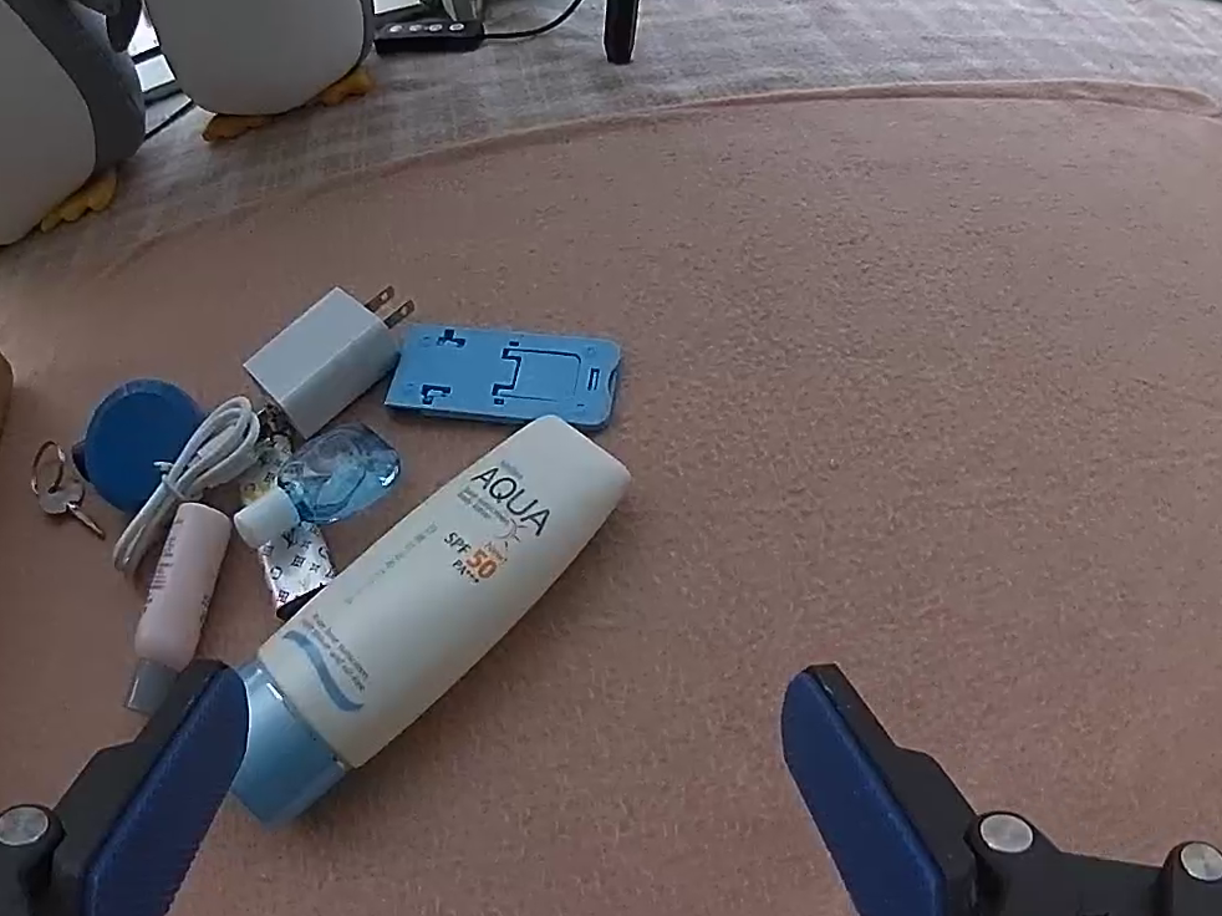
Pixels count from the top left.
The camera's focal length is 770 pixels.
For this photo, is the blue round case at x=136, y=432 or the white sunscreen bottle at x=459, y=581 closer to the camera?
The white sunscreen bottle.
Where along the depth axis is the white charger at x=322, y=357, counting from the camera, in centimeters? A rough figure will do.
26 centimeters.
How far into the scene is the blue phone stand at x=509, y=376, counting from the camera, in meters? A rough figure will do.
0.26 meters.
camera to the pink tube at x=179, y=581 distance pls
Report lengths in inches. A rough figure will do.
9 inches.
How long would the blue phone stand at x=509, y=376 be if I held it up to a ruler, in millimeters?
78 millimeters.
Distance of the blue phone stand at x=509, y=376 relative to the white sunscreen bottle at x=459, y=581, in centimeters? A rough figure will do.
9 centimeters.
